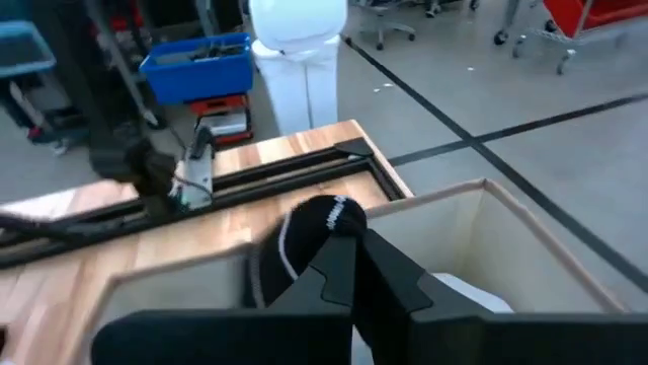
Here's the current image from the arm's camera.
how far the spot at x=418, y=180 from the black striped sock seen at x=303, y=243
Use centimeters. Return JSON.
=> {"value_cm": 165.2}
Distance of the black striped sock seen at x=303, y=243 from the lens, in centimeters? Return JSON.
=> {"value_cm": 10.9}
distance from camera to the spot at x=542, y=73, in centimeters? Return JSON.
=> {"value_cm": 242.4}
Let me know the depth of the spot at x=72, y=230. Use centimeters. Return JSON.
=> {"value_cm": 52.1}
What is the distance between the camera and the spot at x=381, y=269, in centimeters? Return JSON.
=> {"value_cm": 7.6}
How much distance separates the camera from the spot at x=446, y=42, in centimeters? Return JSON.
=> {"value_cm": 309.1}
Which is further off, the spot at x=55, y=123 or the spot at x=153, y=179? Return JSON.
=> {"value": "spot at x=55, y=123"}
